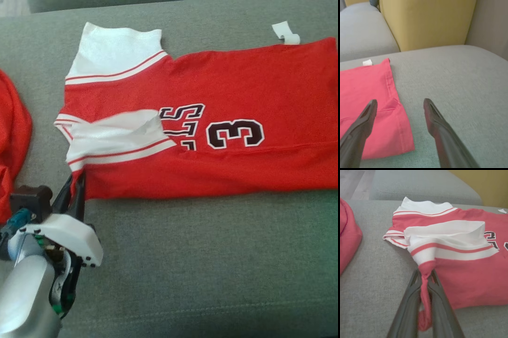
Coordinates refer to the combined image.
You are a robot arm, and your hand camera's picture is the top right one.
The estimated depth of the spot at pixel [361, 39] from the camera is 0.547 metres.
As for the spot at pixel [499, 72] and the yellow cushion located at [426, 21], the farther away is the yellow cushion located at [426, 21].
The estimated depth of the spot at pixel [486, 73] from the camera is 0.318 metres.
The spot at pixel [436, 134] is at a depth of 0.082 metres.
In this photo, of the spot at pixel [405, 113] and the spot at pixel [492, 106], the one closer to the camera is the spot at pixel [405, 113].
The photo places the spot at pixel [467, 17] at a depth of 0.542 metres.
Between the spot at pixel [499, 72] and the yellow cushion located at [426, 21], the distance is 0.325 metres.
